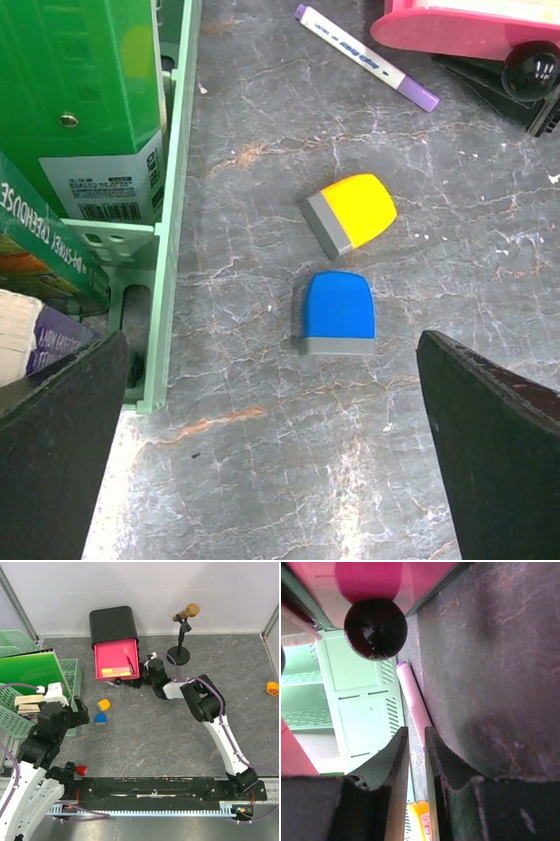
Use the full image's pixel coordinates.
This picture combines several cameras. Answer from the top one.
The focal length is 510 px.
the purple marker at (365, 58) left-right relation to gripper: Right.
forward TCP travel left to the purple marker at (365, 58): 27.4 centimetres.
